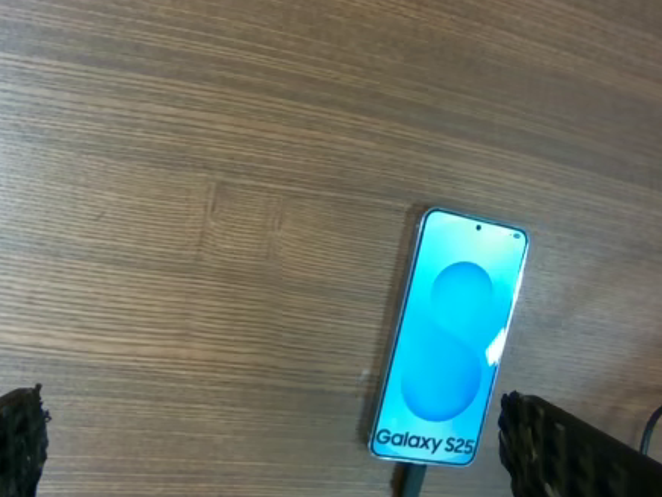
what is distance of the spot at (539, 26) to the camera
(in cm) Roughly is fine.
Estimated at 30 cm.

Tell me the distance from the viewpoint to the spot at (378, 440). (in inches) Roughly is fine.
The spot at (378, 440) sits about 11 in away.

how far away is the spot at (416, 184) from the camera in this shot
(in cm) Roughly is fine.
Around 29 cm.

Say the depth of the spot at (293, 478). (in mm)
The depth is 278 mm.

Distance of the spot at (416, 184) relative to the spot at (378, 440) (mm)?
Around 147 mm, point to point.

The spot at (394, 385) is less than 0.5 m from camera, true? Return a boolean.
true

